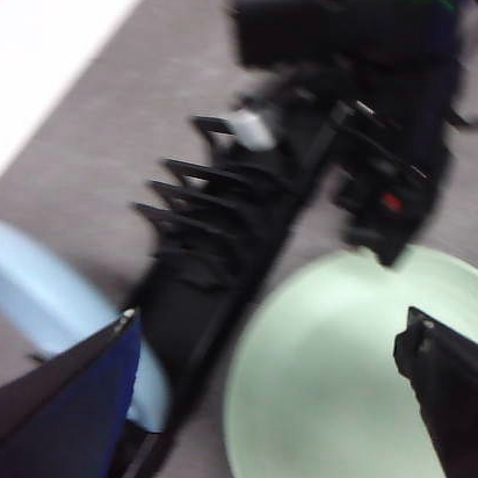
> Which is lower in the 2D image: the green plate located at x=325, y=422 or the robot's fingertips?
the green plate located at x=325, y=422
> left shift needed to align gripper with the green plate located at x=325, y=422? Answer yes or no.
no
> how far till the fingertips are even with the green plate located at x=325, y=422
17.0 centimeters
